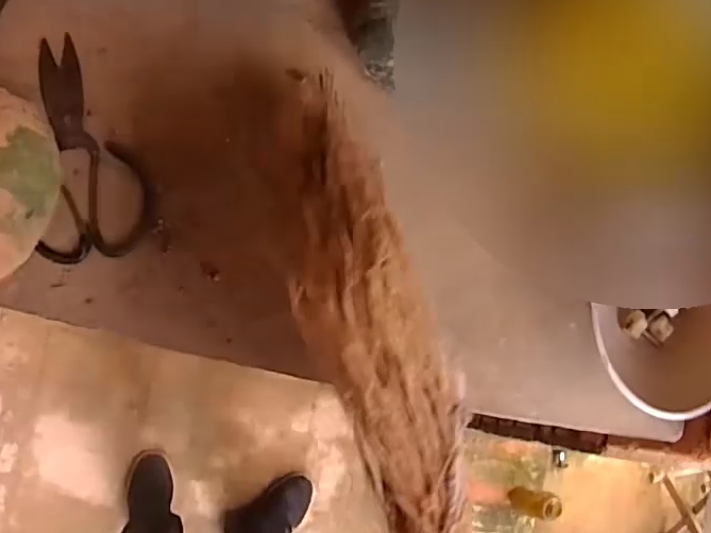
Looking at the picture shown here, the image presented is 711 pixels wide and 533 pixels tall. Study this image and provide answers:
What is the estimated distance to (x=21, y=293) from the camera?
0.44 m

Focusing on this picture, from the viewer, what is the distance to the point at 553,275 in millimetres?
535

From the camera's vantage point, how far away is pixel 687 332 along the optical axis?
20.57 inches

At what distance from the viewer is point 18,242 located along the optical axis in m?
0.39

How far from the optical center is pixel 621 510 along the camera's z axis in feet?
4.81

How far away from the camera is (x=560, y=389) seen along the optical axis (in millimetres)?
530
